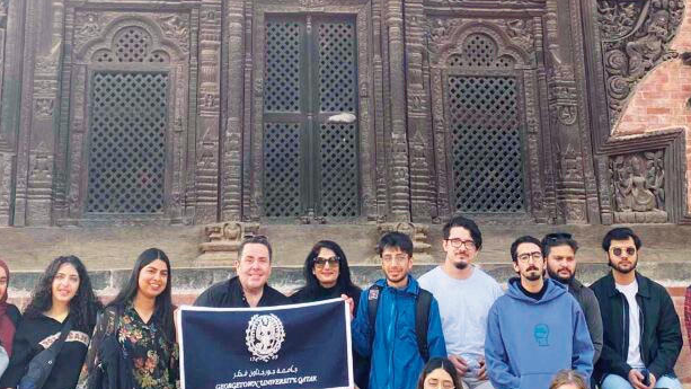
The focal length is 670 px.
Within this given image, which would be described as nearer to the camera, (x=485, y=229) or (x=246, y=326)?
(x=246, y=326)

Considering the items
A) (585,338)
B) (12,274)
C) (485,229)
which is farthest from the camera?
(485,229)

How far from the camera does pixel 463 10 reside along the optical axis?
901cm

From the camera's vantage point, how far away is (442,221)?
821 centimetres

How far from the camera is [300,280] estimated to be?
713cm

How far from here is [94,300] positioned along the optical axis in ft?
13.9

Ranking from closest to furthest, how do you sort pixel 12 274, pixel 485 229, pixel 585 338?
1. pixel 585 338
2. pixel 12 274
3. pixel 485 229

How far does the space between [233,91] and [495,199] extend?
3501 mm

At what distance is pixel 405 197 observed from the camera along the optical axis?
805cm

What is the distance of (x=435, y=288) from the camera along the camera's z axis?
15.2 ft

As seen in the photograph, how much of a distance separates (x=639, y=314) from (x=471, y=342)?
1267mm

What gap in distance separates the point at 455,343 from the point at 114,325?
2220 millimetres

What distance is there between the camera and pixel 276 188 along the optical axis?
828 cm

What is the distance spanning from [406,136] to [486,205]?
1.34m

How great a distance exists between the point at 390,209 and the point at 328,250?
358cm

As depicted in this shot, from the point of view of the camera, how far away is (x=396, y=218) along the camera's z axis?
7.99 m

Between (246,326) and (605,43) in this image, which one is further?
(605,43)

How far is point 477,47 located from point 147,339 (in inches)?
253

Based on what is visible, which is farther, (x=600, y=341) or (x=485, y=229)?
(x=485, y=229)

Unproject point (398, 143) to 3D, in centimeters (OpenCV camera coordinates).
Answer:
(64, -61, 822)

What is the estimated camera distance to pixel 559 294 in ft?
14.2

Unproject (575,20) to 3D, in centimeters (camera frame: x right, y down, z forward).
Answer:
(297, -223, 897)

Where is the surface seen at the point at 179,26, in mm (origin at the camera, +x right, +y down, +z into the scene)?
(-2093, -2106, 8536)
